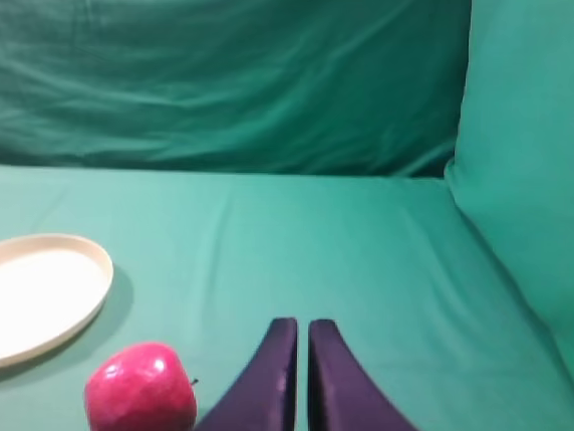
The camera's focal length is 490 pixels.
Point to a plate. (39,294)
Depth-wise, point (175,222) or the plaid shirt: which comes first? Not visible.
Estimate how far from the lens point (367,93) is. About 70.7 cm.
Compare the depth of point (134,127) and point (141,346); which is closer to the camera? Point (141,346).
